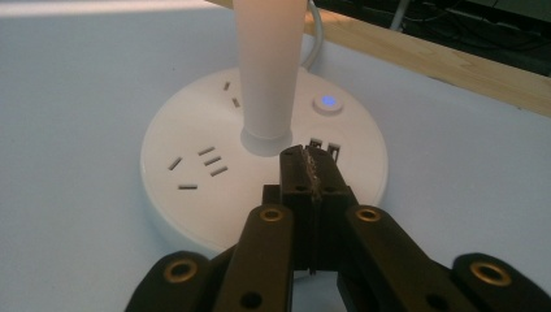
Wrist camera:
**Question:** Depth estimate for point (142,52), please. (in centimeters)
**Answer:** The range from the camera to point (142,52) is 22.2 centimetres.

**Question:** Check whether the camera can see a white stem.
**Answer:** yes

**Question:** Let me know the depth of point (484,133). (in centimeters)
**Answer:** The distance between the lens and point (484,133) is 18.6 centimetres.

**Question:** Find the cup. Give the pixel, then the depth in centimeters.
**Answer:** This photo doesn't show any cup.

